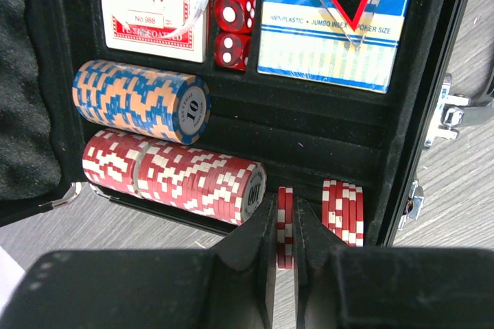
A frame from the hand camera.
Input: I want to know how far the red-and-white chip at (x=116, y=149) is from the camera. Measure in millimeters. Just the number.
Output: 180
Input: The red-and-white chip at (x=116, y=149), left of the hand or right of it?
Output: left
